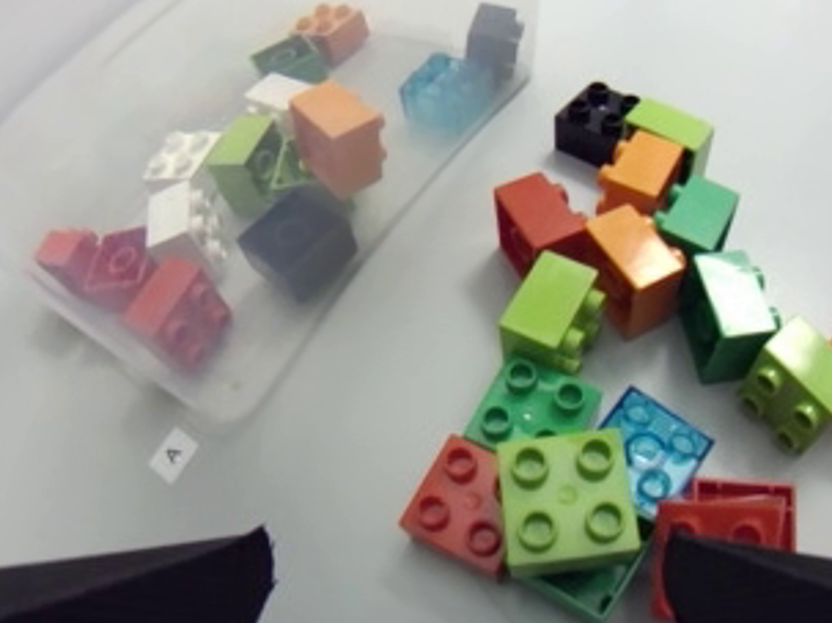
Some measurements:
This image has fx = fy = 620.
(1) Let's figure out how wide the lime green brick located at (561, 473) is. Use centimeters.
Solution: 3.0
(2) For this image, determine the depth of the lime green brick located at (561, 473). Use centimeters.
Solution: 14.8
